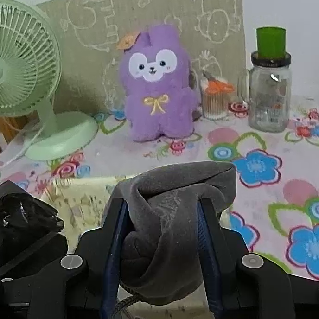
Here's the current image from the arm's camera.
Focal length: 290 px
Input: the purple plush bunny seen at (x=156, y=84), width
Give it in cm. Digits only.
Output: 12.7
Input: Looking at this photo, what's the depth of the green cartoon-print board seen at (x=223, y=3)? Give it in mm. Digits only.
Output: 521
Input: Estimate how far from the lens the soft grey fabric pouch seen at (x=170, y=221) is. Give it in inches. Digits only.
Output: 4.2
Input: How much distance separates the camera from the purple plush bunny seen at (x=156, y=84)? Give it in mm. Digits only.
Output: 506
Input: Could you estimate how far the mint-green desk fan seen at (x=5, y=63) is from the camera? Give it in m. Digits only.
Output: 0.387
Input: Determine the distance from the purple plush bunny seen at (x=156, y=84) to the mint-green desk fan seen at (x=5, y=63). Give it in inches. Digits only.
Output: 10.3
